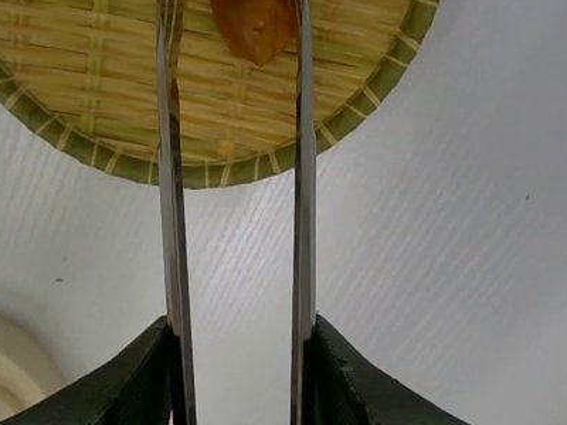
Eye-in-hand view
[request] Measure how far the woven plate at pixel (55, 74) is from the gripper's fingertips.
[A] 12.3 cm [B] 38.9 cm [C] 69.4 cm [D] 21.8 cm
[reply] [A]
